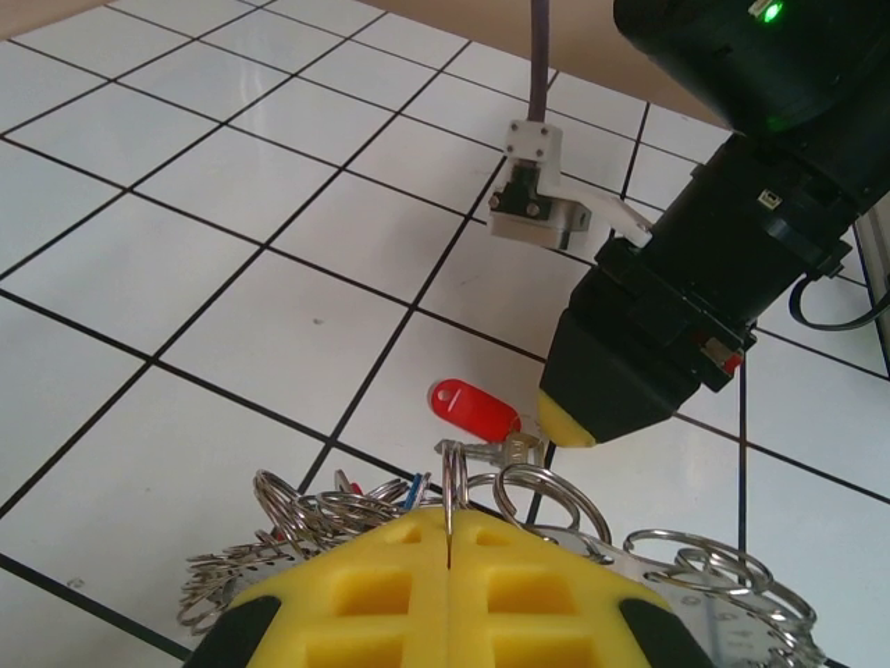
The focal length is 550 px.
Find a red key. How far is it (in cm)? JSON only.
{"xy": [462, 404], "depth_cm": 28.1}
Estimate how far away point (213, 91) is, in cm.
43.9
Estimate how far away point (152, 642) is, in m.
0.198
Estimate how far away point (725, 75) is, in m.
0.157
